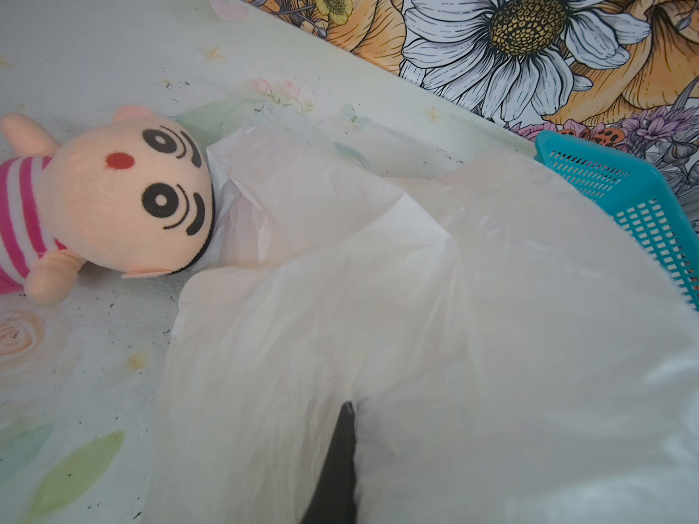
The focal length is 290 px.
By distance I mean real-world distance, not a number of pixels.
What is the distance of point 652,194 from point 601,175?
9.4 cm

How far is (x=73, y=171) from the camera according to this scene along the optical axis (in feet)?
0.618

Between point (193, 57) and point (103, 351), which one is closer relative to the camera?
point (103, 351)

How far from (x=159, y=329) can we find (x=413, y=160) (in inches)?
14.25

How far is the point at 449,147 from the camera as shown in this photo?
46.8 cm

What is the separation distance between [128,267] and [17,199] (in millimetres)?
71

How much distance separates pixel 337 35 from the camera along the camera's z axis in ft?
1.545

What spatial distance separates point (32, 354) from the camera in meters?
0.215

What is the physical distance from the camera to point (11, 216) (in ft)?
0.624

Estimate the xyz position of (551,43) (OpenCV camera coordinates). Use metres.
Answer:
(0.311, -0.316, 0.432)

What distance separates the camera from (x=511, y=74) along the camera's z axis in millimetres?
478

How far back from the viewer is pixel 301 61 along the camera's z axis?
428 millimetres

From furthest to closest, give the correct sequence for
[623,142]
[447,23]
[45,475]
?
[623,142]
[447,23]
[45,475]

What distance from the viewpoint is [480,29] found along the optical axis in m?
0.433

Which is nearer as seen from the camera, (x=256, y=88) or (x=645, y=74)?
(x=256, y=88)

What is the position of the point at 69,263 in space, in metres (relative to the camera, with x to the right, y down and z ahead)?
(-0.188, 0.001, 0.205)

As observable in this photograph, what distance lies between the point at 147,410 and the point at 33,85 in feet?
1.024

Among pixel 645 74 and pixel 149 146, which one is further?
pixel 645 74

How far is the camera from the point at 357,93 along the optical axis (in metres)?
0.443

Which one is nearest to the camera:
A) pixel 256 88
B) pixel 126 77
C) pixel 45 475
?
pixel 45 475

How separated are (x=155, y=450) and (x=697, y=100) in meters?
0.843

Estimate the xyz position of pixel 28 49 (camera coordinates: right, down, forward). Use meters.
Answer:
(-0.323, -0.202, 0.302)

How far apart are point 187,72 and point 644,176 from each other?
64.8 cm
